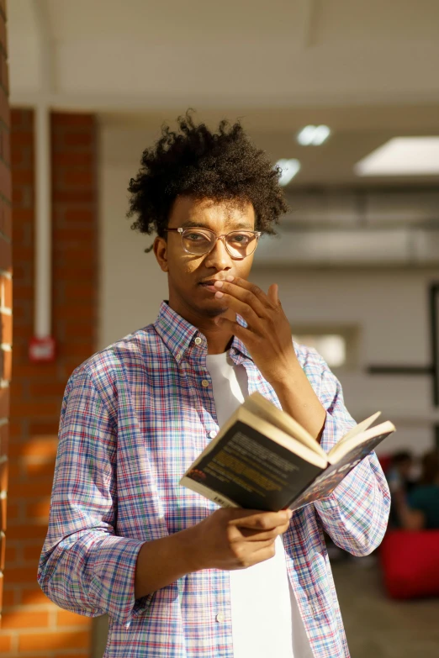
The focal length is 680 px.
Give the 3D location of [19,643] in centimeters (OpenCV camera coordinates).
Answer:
(-82, 130, 282)

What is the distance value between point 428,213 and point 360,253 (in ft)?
2.37

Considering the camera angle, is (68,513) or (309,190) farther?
(309,190)

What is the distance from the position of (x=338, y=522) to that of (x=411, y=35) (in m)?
2.49

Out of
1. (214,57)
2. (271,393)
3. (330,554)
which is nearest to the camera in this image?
(271,393)

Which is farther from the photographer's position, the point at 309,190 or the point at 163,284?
the point at 309,190

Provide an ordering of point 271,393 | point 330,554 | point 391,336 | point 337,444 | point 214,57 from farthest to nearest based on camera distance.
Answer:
point 391,336
point 330,554
point 214,57
point 271,393
point 337,444

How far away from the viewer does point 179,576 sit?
1.07 m

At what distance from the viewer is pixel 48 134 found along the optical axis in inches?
115

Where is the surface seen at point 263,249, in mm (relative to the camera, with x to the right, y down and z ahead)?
(424, -767, 6555)

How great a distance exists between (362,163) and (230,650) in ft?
16.4

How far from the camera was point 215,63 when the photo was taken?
2.99m

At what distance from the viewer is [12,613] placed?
283cm

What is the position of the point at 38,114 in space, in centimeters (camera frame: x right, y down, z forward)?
(-77, -91, 289)

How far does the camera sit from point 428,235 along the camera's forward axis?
6.47 meters

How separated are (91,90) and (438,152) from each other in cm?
367

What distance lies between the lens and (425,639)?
4.18 metres

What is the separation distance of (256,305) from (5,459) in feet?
2.49

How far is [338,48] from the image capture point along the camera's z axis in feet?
9.82

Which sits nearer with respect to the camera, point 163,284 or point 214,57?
point 214,57

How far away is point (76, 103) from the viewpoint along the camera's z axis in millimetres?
2938

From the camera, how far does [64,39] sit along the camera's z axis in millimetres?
2928

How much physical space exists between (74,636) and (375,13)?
290 centimetres
